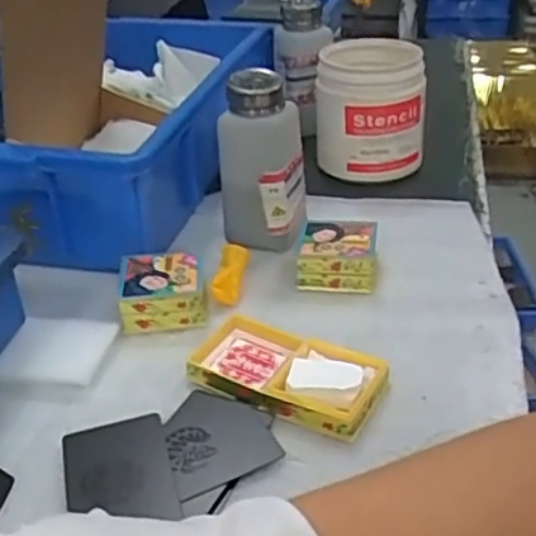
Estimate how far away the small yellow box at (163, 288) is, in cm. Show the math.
Endpoints: (118, 294), (206, 294)
Actual size ~ 6.0 cm
Size in pixels = 206 - 118 = 88 px
Focal length ~ 730 px
Depth = focal length * actual size / size in pixels = 730 * 6.0 / 88 = 49.8 cm
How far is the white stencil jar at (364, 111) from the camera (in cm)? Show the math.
Endpoints: (370, 38), (370, 183)
Actual size ~ 13.1 cm
Size in pixels = 183 - 38 = 145 px
Depth = focal length * actual size / size in pixels = 730 * 13.1 / 145 = 66.0 cm
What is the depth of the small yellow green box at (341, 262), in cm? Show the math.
Endpoints: (296, 261), (377, 261)
Actual size ~ 5.8 cm
Size in pixels = 377 - 296 = 81 px
Depth = focal length * actual size / size in pixels = 730 * 5.8 / 81 = 52.3 cm
